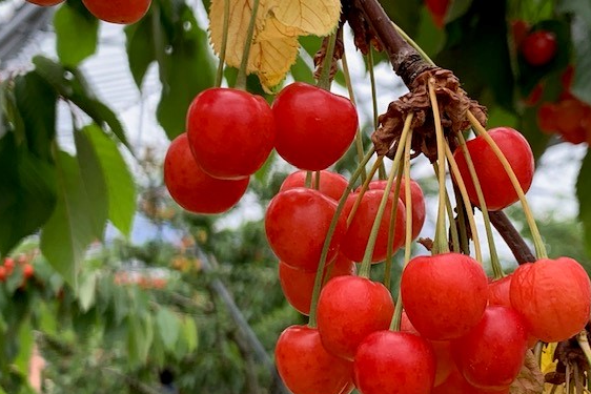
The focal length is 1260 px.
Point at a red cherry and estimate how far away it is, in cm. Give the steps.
Pixel: (230, 131)
Edge pixels: (207, 89), (251, 173)
Span in the image = sqrt((251 - 207)^2 + (173 - 89)^2) = 95 px
Actual span ≈ 2.4 cm
Distance = focal length * actual span / span in the image = 1260 * 2.4 / 95 = 31.8 cm
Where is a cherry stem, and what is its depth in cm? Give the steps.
Pixel: (329, 235)
Edge pixels: (308, 324), (371, 147)
Span in the image = sqrt((371 - 308)^2 + (324 - 147)^2) = 188 px
Actual span ≈ 4.9 cm
Distance = focal length * actual span / span in the image = 1260 * 4.9 / 188 = 32.8 cm
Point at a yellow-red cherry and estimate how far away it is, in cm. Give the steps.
Pixel: (312, 126)
Edge pixels: (285, 87), (338, 160)
Span in the image = sqrt((338 - 285)^2 + (160 - 87)^2) = 90 px
Actual span ≈ 2.4 cm
Distance = focal length * actual span / span in the image = 1260 * 2.4 / 90 = 33.6 cm
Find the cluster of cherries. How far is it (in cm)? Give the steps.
Pixel: (435, 295)
Edge pixels: (281, 280), (587, 320)
Span in the image = sqrt((587 - 281)^2 + (320 - 280)^2) = 309 px
Actual span ≈ 7.6 cm
Distance = focal length * actual span / span in the image = 1260 * 7.6 / 309 = 31.0 cm
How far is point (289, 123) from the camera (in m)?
0.331
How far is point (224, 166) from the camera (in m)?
0.322
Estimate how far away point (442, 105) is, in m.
0.314
